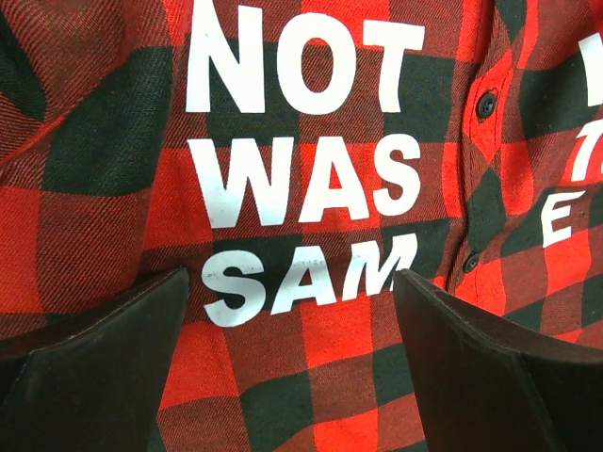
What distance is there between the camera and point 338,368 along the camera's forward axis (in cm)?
19.2

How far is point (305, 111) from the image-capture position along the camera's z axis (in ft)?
0.489

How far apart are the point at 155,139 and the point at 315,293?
0.098 meters

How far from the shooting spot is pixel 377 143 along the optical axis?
0.542 feet

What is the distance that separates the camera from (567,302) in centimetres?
25.5

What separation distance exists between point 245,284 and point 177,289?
0.103 ft

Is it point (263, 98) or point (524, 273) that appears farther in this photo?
point (524, 273)

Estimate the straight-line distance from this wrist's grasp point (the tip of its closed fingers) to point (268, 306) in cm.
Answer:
2.6

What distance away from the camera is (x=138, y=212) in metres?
0.122

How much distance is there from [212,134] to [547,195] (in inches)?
7.67

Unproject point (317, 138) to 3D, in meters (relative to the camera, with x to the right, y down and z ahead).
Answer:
(0.005, -0.038, 0.154)

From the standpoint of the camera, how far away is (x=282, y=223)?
0.158m

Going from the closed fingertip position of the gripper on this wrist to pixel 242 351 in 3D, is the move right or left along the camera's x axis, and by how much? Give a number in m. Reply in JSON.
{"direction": "left", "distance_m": 0.022}

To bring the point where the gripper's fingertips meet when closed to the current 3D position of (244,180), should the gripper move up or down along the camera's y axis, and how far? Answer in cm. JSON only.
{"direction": "up", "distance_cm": 3.9}

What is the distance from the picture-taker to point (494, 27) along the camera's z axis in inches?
6.56

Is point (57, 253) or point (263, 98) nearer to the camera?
point (57, 253)

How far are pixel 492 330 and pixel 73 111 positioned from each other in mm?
129

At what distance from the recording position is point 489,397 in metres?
0.073

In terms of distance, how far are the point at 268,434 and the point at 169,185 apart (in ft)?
0.445

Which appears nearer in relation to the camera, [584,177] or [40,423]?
[40,423]

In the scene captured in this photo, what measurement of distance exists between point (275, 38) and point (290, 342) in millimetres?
132

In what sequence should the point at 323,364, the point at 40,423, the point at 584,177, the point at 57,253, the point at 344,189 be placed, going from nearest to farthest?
the point at 40,423 → the point at 57,253 → the point at 344,189 → the point at 323,364 → the point at 584,177

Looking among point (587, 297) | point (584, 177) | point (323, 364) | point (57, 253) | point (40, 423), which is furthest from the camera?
point (587, 297)

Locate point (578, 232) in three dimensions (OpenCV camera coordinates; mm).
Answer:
(179, 1, 238)

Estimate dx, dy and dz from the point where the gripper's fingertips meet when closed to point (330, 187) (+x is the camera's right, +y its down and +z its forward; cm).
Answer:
(1.8, -3.7, 1.3)

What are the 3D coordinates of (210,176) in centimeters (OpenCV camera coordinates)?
(-3.6, -2.1, 14.1)

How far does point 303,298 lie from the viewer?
17.3 centimetres
